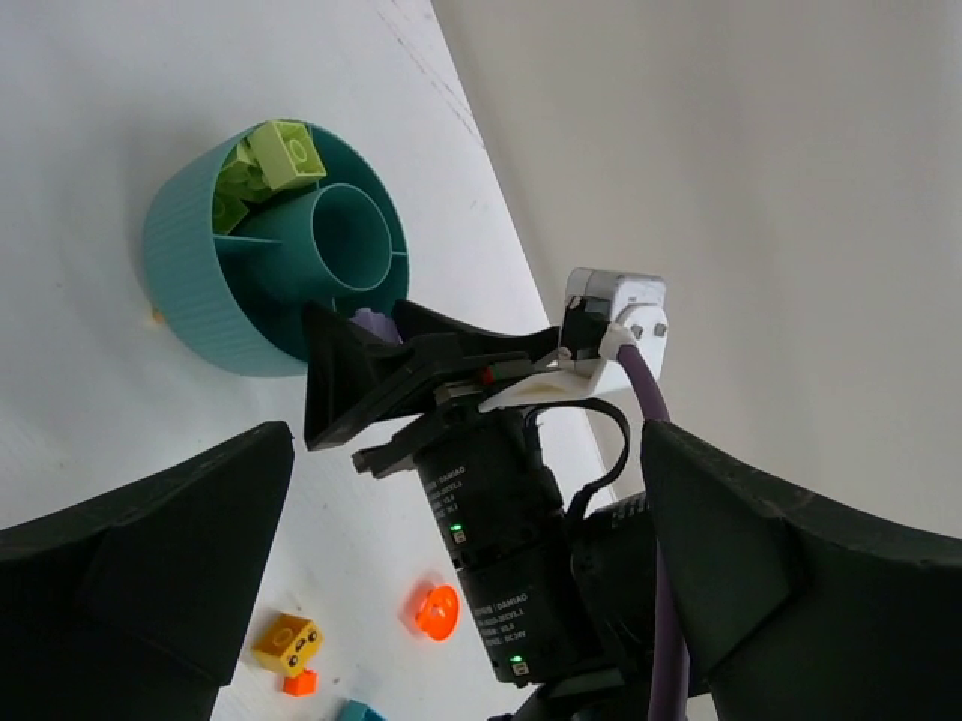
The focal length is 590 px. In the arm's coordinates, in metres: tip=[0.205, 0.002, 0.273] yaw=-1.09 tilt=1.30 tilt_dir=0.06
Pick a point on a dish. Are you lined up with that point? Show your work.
Dish: pixel (203, 286)
Where the gripper would land if lowered vertically: (44, 458)
Gap right in the image: about 0.034 m
Gap up in the image: about 0.087 m
Image right, in the arm's axes = (cos(yaw), sin(yaw)) = (cos(-1.09), sin(-1.09)) = (0.462, -0.887)
Image up, in the arm's axes = (-sin(yaw), cos(yaw)) = (0.887, 0.462)
Move = gap right * image right + gap up * image up = 0.034 * (0.462, -0.887) + 0.087 * (0.887, 0.462) = (0.093, 0.010) m
Goal = tip + move = (0.205, 0.002) + (0.093, 0.010) = (0.298, 0.012) m
Distance to move = sqrt(0.093^2 + 0.010^2) = 0.094 m
Lined up (within 0.02 m)? 0.094 >= 0.02, so no
